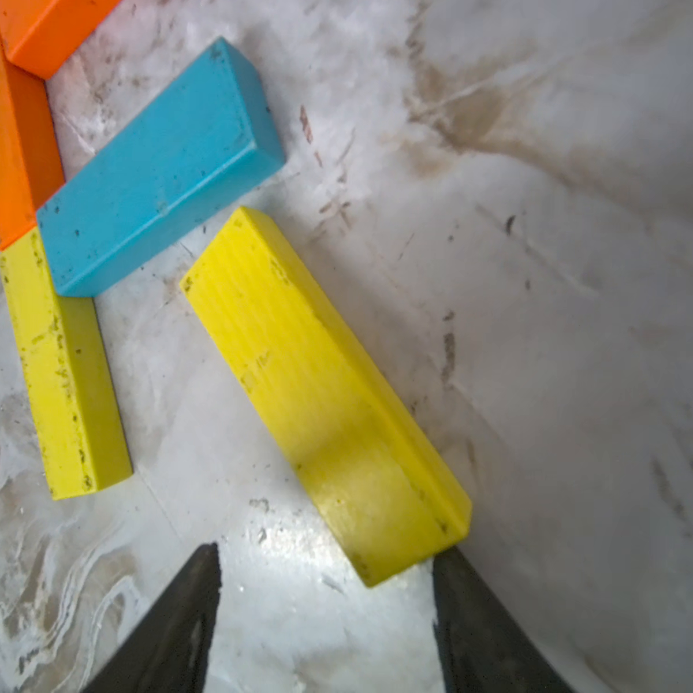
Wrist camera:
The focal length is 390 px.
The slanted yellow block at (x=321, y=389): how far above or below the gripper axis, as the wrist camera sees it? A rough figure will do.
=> Approximately 0.04 metres up.
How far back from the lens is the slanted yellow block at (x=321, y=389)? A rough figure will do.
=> Roughly 0.09 metres.
